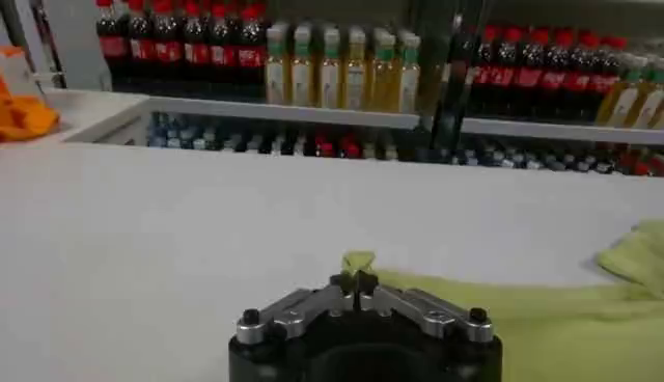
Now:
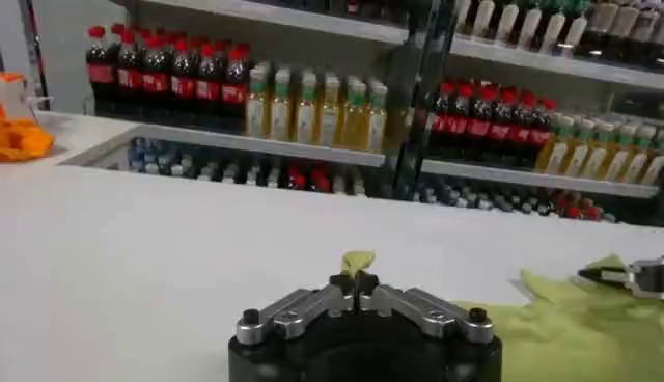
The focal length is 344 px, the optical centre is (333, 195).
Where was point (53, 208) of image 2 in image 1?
[47, 189]
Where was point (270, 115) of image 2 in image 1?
[291, 79]
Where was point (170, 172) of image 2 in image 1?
[192, 147]
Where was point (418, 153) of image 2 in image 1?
[457, 111]
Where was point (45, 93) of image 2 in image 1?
[58, 71]
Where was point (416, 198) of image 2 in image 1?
[455, 162]
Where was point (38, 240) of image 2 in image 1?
[24, 226]
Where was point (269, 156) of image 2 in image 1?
[293, 124]
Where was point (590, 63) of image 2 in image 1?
out of view
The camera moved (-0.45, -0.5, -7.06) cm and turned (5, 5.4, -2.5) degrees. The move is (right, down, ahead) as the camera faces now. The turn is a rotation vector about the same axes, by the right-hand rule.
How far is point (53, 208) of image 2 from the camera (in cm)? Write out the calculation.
Match in image 1: (47, 189)
Lens distortion: small
Without the rotation = (47, 189) rotated by (-5, -5.4, 2.5) degrees = (-13, 206)
Shift in x = -13 - 53 = -66 px
Pixels from centre = -13 - 333 = -346 px
Depth = (focal length · move right - pixels from centre · move ahead) / shift = (344 · (-0.45) - (-346) · (-7.06)) / (-66) = (-154.8 - 2442.76) / (-66) = -2597.56 / (-66) = 39.4 cm
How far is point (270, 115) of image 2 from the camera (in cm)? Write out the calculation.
Match in image 1: (291, 79)
Lens distortion: small
Without the rotation = (291, 79) rotated by (-5, -5.4, 2.5) degrees = (264, 108)
Shift in y = 108 - 115 = -7 px, too small to triangulate
Estimated depth ≈ 101.9 cm
